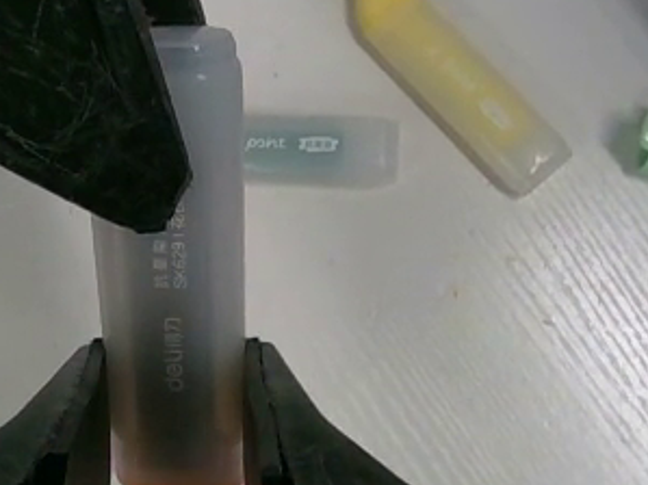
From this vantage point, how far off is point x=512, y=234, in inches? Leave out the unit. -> 11.8
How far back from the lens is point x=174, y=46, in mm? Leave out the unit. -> 124
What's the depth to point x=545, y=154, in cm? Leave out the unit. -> 29.1
